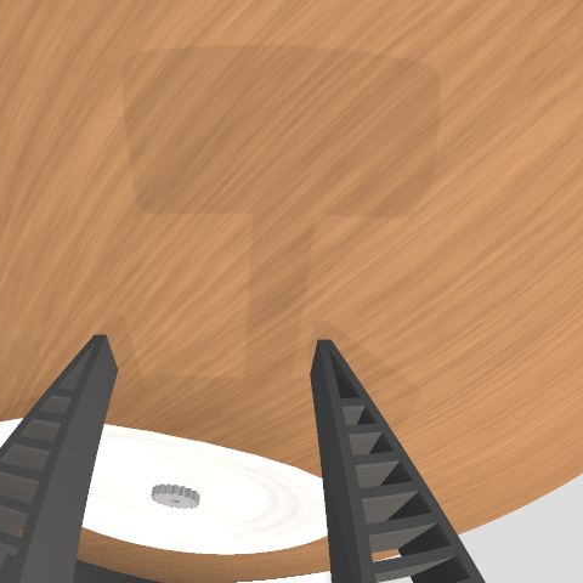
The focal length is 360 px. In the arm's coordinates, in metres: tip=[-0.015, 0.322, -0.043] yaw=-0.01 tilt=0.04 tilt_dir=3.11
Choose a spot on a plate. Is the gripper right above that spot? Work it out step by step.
Plate: at (221, 486)
Where the gripper would land: (215, 322)
Offset right in the image: about -0.002 m
Offset up in the image: about -0.145 m
Image right, in the arm's axes = (cos(yaw), sin(yaw)) = (cos(-0.01), sin(-0.01)) = (1.000, -0.010)
Image up, in the arm's axes = (-sin(yaw), cos(yaw)) = (0.010, 1.000)
Move = offset right * image right + offset up * image up = -0.002 * (1.000, -0.010) + (-0.145) * (0.010, 1.000) = (-0.003, -0.145) m
New position = tip + move = (-0.015, 0.322) + (-0.003, -0.145) = (-0.018, 0.177) m
Distance to move = sqrt((-0.003)^2 + (-0.145)^2) = 0.145 m
Lined up (within 0.02 m)? 0.145 >= 0.02, so no
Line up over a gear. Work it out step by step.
Gear: at (175, 496)
Where the gripper would land: (215, 322)
Offset right in the image: about -0.032 m
Offset up in the image: about -0.153 m
Image right, in the arm's axes = (cos(yaw), sin(yaw)) = (cos(-0.01), sin(-0.01)) = (1.000, -0.010)
Image up, in the arm's axes = (-sin(yaw), cos(yaw)) = (0.010, 1.000)
Move = offset right * image right + offset up * image up = -0.032 * (1.000, -0.010) + (-0.153) * (0.010, 1.000) = (-0.034, -0.153) m
New position = tip + move = (-0.015, 0.322) + (-0.034, -0.153) = (-0.049, 0.169) m
Distance to move = sqrt((-0.034)^2 + (-0.153)^2) = 0.157 m
Already lined up (within 0.02 m)? 0.157 >= 0.02, so no
